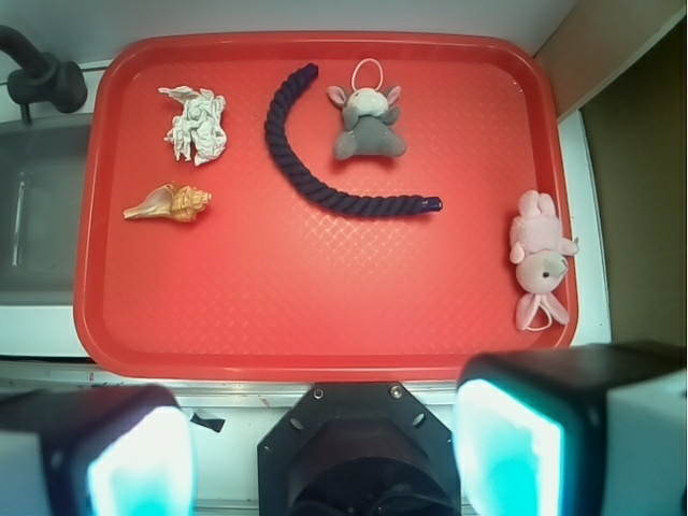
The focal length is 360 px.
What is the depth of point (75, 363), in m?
0.30
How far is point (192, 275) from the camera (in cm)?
29.9
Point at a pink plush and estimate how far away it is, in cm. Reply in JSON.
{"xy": [540, 258], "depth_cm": 29.0}
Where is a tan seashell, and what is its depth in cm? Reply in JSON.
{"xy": [169, 202], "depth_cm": 28.6}
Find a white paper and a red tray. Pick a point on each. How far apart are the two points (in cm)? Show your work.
White paper: at (196, 126), depth ~ 29.4 cm
Red tray: at (323, 323), depth ~ 29.8 cm
Gap across the image ~ 19.7 cm
Depth gap = 29.8 - 29.4 = 0.4 cm
Distance = sqrt(gap across the image**2 + depth gap**2) = sqrt(19.7**2 + 0.4**2) = 19.7 cm
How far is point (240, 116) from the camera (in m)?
0.32
